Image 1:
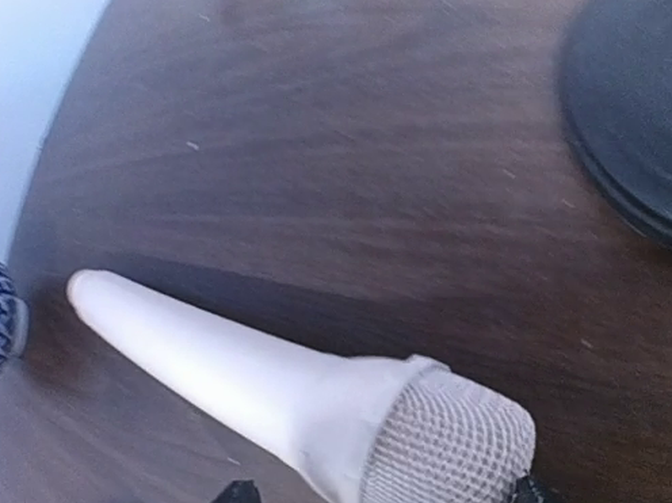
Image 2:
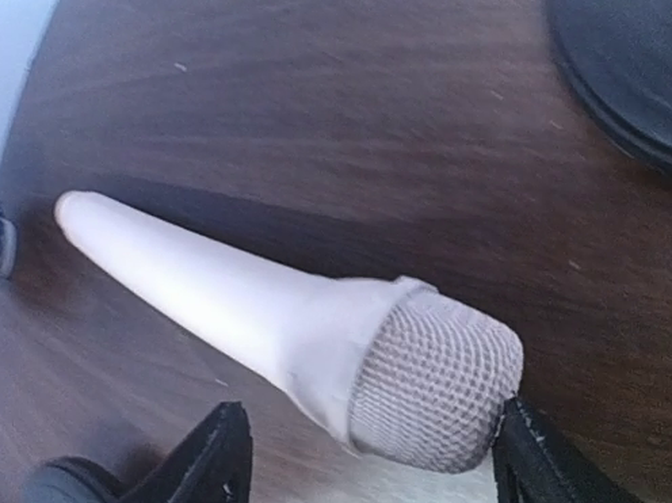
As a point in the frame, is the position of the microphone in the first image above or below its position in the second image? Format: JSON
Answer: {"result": "below"}
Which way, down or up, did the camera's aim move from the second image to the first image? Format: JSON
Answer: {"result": "up"}
